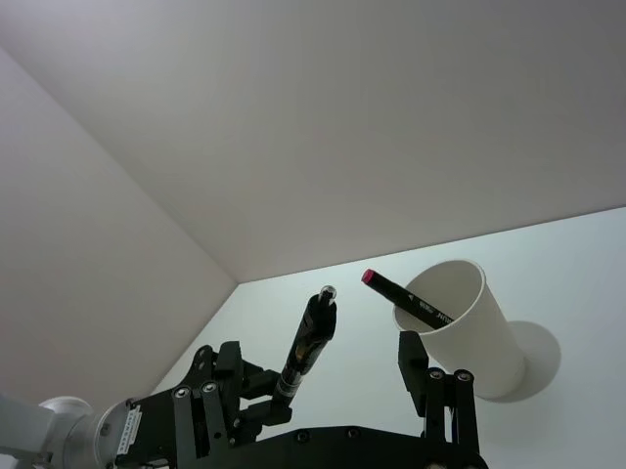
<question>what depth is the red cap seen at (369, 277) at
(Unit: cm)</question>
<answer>I'd say 34.8 cm.</answer>
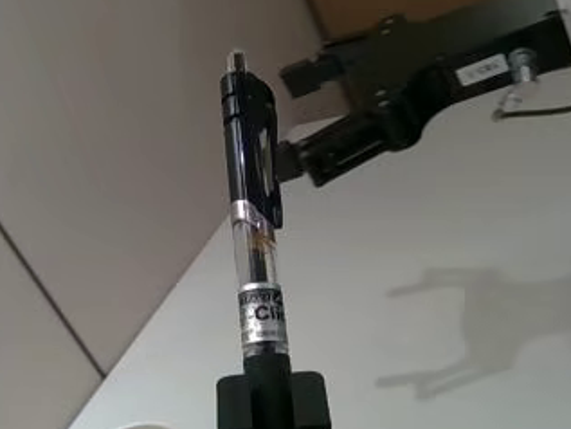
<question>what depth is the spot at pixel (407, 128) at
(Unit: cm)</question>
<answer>I'd say 32.1 cm.</answer>
